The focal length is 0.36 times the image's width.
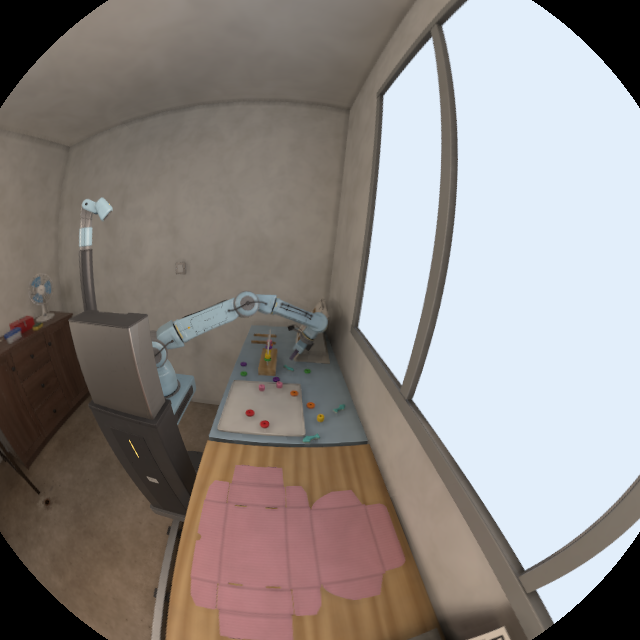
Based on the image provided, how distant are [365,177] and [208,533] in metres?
1.367

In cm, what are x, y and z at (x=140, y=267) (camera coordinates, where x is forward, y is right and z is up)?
(138.1, -138.7, 40.6)

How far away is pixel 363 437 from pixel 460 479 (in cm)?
49.7

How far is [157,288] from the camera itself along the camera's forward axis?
1.457 m

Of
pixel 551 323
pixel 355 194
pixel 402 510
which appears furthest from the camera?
pixel 355 194

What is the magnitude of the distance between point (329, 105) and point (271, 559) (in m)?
2.242

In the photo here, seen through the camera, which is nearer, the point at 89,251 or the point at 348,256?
the point at 89,251

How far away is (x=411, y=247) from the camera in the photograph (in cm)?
52.1

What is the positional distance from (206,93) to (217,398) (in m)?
2.433

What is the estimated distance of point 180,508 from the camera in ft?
2.087

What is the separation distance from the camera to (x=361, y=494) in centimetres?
50.3

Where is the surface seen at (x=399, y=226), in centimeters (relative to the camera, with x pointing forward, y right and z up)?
(58.3, 22.1, 26.0)

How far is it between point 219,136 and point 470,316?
71.27 inches

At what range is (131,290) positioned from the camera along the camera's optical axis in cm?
142.2

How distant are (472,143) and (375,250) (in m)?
0.511

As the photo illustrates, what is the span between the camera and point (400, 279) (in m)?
0.579

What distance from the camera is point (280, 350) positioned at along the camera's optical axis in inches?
51.37

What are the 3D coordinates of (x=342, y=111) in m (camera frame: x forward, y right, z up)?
(1.198, 0.164, 1.520)

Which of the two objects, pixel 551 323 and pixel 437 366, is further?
pixel 437 366

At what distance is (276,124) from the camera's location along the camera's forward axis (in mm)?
1190

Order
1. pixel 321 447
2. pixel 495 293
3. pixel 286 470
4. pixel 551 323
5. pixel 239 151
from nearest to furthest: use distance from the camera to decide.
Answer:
1. pixel 551 323
2. pixel 495 293
3. pixel 286 470
4. pixel 321 447
5. pixel 239 151

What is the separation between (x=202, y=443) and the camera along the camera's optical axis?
139.7 centimetres

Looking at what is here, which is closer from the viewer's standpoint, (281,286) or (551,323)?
(551,323)
